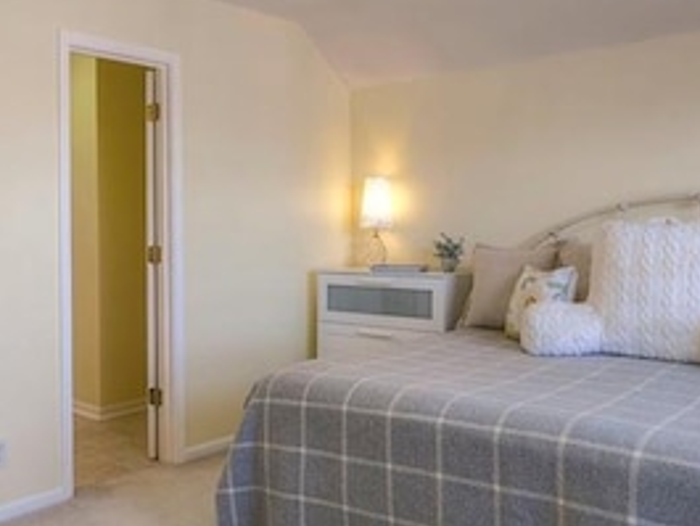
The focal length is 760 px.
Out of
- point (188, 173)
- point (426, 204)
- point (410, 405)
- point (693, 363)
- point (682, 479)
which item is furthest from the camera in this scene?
point (426, 204)

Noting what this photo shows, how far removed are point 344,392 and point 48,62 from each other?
178cm

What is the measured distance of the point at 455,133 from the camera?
4.40 meters

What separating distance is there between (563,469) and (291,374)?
2.90 ft

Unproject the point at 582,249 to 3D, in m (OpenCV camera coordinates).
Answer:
(0.97, -0.07, 3.67)

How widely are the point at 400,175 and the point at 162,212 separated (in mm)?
1563

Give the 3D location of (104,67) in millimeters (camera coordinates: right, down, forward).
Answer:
(-1487, -1190, 4359)

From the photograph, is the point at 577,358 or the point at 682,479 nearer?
the point at 682,479

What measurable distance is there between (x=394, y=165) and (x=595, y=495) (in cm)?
284

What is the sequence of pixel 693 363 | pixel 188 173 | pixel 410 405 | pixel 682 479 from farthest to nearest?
pixel 188 173 → pixel 693 363 → pixel 410 405 → pixel 682 479

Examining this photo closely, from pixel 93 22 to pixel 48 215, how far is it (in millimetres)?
880

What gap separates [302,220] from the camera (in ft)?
14.2

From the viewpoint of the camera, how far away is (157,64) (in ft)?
11.3

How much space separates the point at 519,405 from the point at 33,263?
73.4 inches

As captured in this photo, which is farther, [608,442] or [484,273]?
[484,273]

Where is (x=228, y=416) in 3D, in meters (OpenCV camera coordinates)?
(-0.65, 0.79, 3.93)

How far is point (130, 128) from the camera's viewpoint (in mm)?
4515

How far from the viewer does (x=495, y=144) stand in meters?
4.29

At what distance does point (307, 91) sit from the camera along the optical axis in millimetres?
4368

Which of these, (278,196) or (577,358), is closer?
(577,358)

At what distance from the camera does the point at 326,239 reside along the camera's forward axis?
4.53 m

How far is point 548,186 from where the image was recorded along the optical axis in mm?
4150

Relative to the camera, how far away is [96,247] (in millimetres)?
4356
